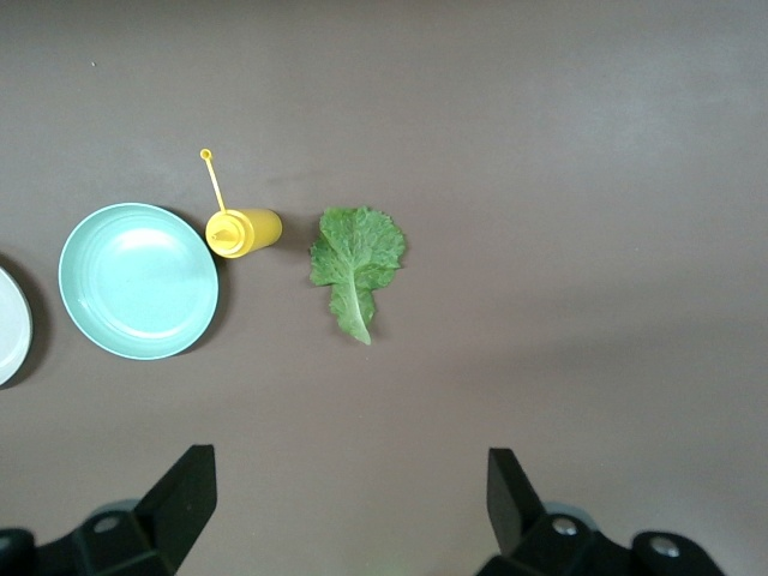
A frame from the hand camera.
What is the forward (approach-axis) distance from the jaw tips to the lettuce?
That'd be 42.4 centimetres.

